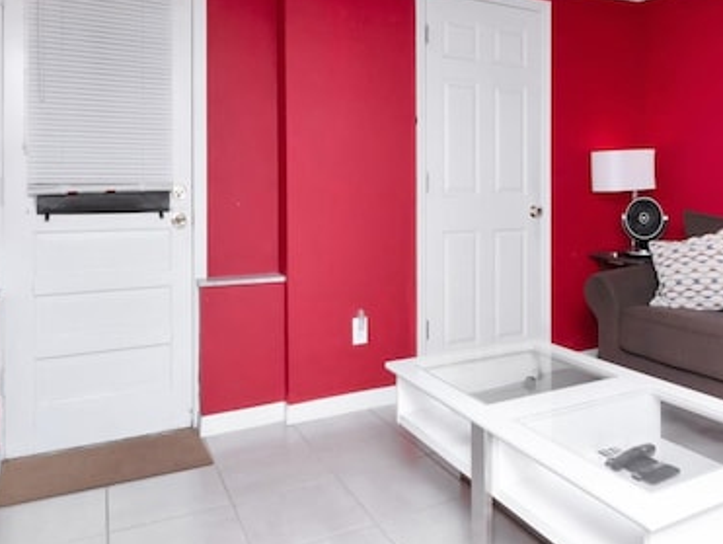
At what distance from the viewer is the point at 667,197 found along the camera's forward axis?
3.94 m

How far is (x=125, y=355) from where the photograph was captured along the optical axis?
3.27 meters

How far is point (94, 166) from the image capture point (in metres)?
3.14

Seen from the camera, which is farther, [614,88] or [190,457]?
[614,88]

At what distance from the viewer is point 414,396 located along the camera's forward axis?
242 centimetres

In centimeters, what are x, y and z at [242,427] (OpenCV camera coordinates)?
(-56, 76, 337)

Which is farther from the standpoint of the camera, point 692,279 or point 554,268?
point 554,268

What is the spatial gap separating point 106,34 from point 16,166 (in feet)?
2.34

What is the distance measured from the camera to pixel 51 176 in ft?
10.1

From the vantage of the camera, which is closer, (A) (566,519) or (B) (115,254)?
(A) (566,519)

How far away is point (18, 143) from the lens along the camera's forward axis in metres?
3.04

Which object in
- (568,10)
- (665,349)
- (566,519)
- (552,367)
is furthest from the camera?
(568,10)

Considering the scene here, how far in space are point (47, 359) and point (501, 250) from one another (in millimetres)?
2356

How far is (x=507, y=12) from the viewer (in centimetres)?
364

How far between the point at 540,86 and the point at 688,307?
1.59 meters

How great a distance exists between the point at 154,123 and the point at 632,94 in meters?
2.96

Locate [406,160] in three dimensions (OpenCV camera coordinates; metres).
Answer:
(0.25, -0.61, 3.51)

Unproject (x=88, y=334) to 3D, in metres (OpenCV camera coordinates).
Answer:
(-1.22, 0.27, 3.20)

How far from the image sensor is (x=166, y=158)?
324 centimetres

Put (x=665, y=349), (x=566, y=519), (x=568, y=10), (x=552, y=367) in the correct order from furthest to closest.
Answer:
(x=568, y=10), (x=665, y=349), (x=552, y=367), (x=566, y=519)

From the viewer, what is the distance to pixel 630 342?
3.16m

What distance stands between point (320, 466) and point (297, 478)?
0.13 m

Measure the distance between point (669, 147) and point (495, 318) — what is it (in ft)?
5.30
